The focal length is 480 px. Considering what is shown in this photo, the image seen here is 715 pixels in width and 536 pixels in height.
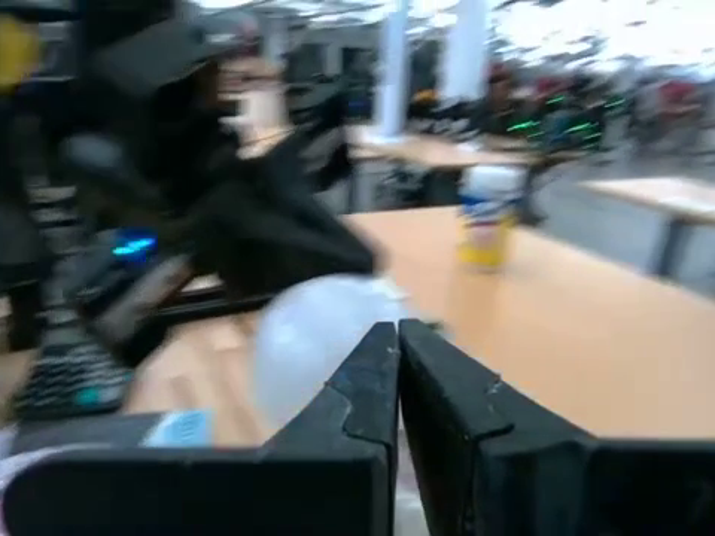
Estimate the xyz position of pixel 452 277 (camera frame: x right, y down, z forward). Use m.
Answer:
(0.188, 0.019, 0.968)

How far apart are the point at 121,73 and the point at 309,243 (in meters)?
0.103

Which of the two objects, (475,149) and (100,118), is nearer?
(100,118)

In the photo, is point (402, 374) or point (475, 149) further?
point (475, 149)

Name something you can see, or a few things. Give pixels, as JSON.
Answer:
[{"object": "bulb", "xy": [312, 346]}]

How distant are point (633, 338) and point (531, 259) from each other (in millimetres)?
346

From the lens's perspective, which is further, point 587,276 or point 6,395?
point 587,276

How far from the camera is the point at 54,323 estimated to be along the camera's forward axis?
632mm

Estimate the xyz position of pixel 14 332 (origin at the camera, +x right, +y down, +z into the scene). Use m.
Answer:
(-0.452, 0.085, 0.622)

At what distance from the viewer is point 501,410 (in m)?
0.066

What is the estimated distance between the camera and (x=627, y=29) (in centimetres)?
456.8

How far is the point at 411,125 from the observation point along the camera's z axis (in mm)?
3602

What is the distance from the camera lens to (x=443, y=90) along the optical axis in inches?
150.56

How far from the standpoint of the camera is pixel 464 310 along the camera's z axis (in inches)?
32.86

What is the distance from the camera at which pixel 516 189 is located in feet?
3.148

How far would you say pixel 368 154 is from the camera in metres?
2.498

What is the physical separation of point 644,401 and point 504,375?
174mm

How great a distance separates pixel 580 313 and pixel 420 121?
2.964 meters
